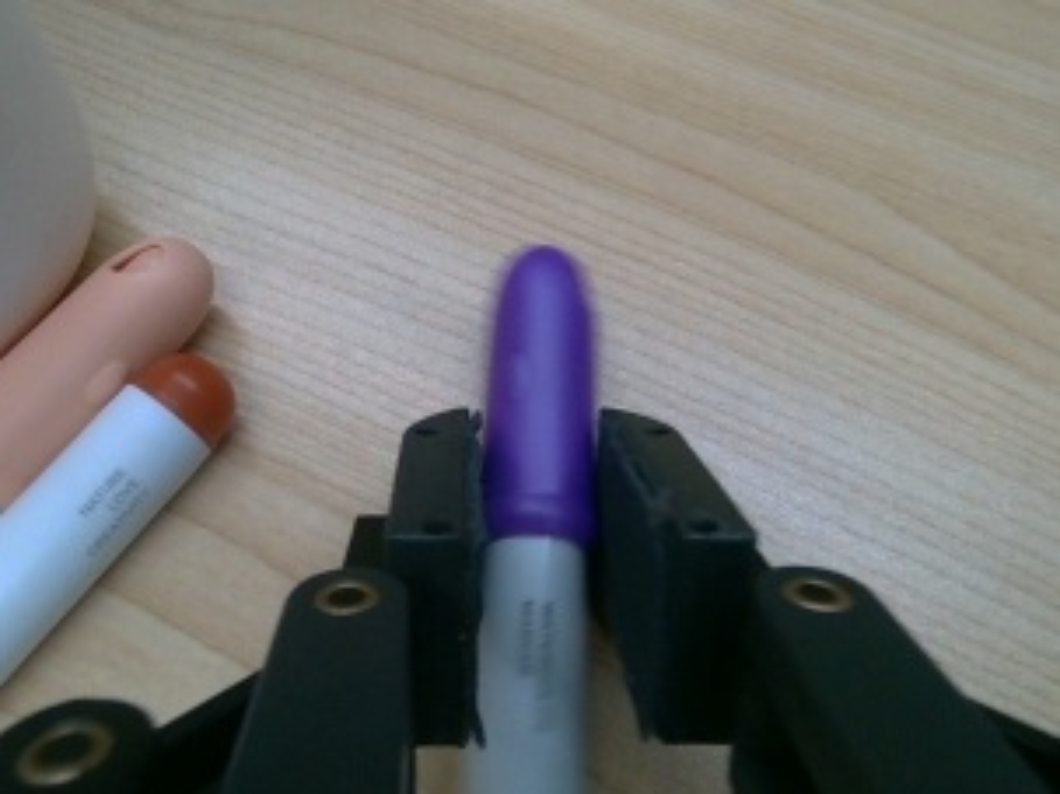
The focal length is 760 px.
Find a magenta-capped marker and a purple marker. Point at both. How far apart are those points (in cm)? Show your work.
Magenta-capped marker: pixel (540, 393), depth: about 9.2 cm
Purple marker: pixel (526, 771), depth: about 7.4 cm
Gap in the image plane: about 3.7 cm
Depth gap = 9.2 - 7.4 = 1.8 cm
Straight-line distance = sqrt(gap in the image plane^2 + depth gap^2) = sqrt(3.7^2 + 1.8^2) = 4.1 cm
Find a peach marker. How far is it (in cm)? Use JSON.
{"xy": [134, 309], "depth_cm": 11.0}
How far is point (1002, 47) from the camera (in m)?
0.153
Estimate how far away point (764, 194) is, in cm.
13.8
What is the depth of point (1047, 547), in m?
0.112
